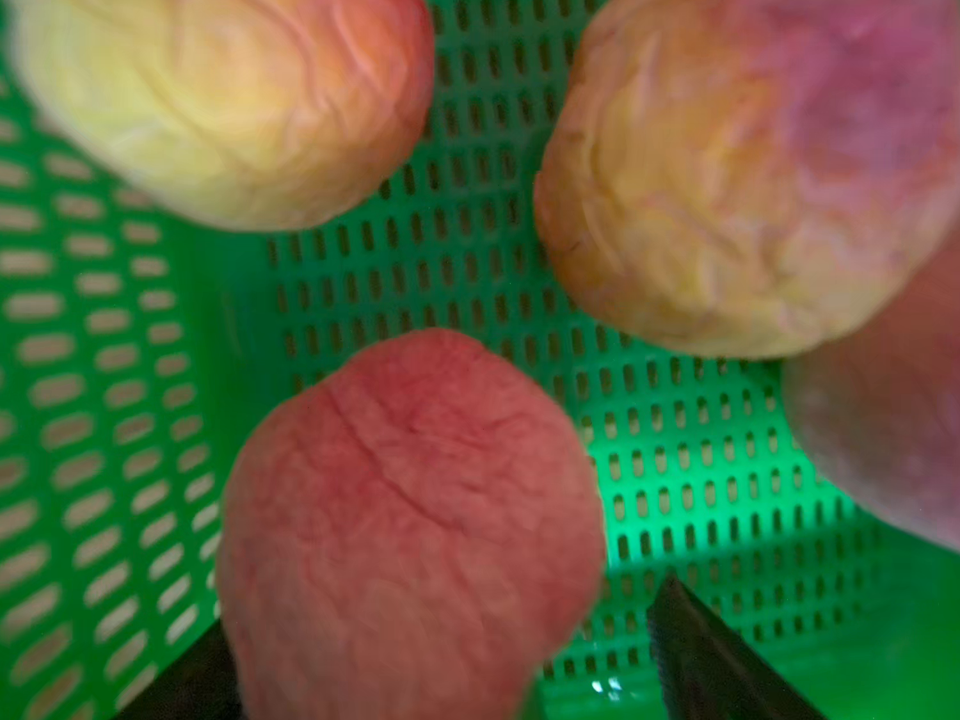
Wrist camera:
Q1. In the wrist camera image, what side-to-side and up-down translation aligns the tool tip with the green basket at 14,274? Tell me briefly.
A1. Go 7.7 cm left and 6.7 cm up.

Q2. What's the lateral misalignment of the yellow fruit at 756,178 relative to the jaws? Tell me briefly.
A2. Estimate: 4.0 cm right.

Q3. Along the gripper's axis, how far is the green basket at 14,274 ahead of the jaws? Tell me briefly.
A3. 0.8 cm more.

